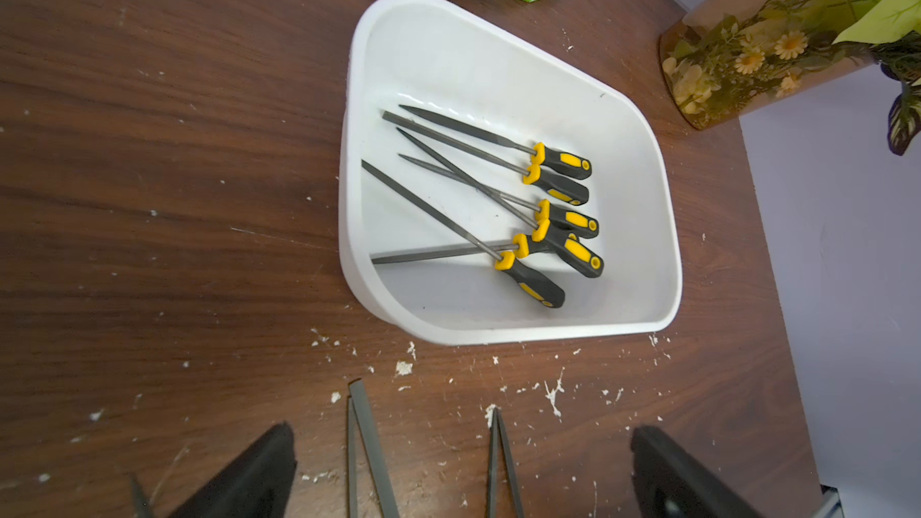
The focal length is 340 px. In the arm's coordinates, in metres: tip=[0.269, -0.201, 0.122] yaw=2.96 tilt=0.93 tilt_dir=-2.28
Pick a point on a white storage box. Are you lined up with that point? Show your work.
White storage box: at (351, 157)
Going straight down, the gripper lands at: (346, 394)
Error right in the picture ≈ -0.027 m
Error up in the picture ≈ 0.088 m
Picture right, in the arm's axes = (cos(yaw), sin(yaw)) = (cos(2.96), sin(2.96)) = (-0.984, 0.181)
Picture up, in the arm's axes = (-sin(yaw), cos(yaw)) = (-0.181, -0.984)
Move = error right · picture right + error up · picture up = -0.027 · (-0.984, 0.181) + 0.088 · (-0.181, -0.984) = (0.011, -0.091) m
New position = tip + move = (0.269, -0.201) + (0.011, -0.091) = (0.280, -0.292) m
Length of the move = √(0.011² + (-0.091)²) = 0.092 m
Lined up (within 0.02 m)? 0.092 ≥ 0.02, so no
